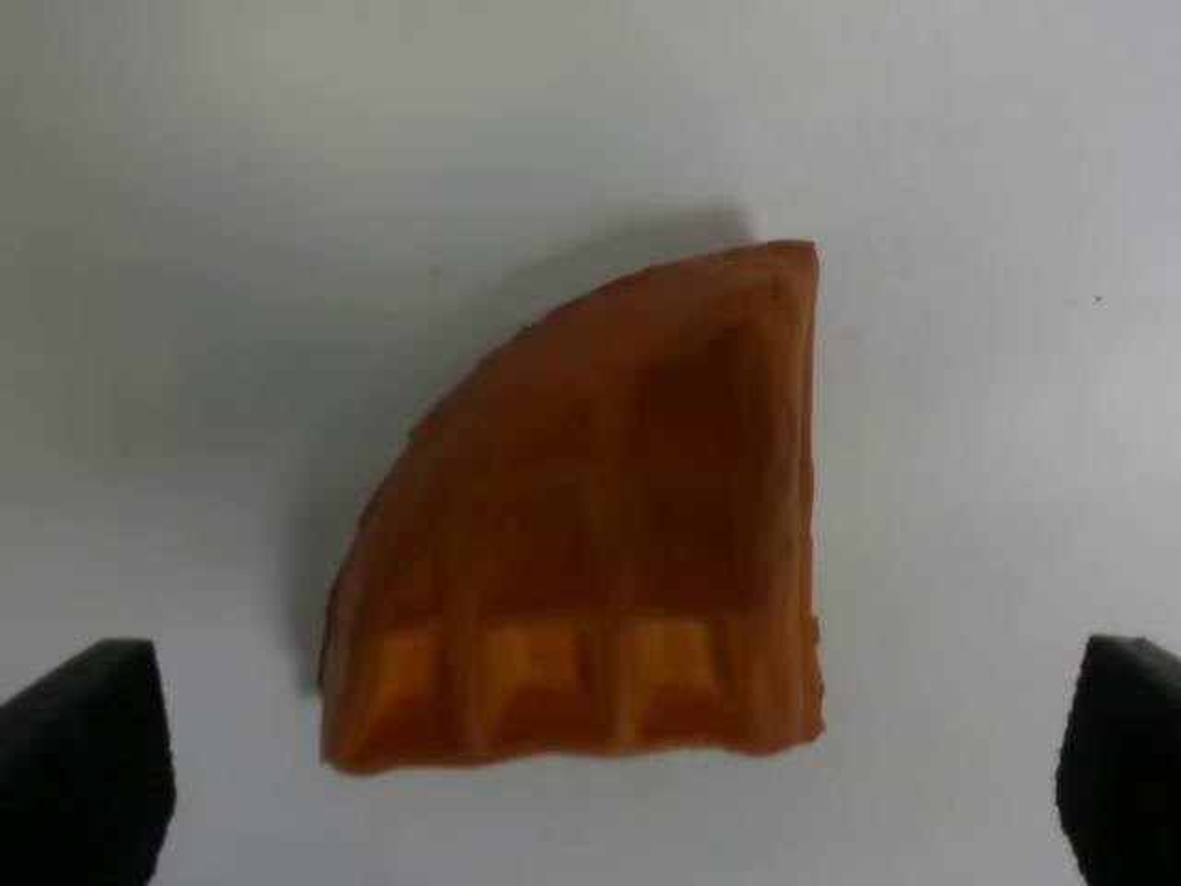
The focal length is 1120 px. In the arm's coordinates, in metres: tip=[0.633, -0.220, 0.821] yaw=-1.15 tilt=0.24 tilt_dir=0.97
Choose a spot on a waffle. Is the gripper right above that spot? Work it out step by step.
Waffle: pixel (591, 536)
Going straight down, the gripper lands at: (640, 586)
Error right in the picture ≈ -0.007 m
Error up in the picture ≈ 0.007 m
Picture right, in the arm's axes = (cos(yaw), sin(yaw)) = (cos(-1.15), sin(-1.15)) = (0.408, -0.913)
Picture up, in the arm's axes = (-sin(yaw), cos(yaw)) = (0.913, 0.408)
Move = error right * picture right + error up * picture up = -0.007 * (0.408, -0.913) + 0.007 * (0.913, 0.408) = (0.004, 0.009) m
Goal = tip + move = (0.633, -0.220) + (0.004, 0.009) = (0.637, -0.211) m
Distance to move = sqrt(0.004^2 + 0.009^2) = 0.010 m
Lined up (within 0.02 m)? 0.010 < 0.02, so yes
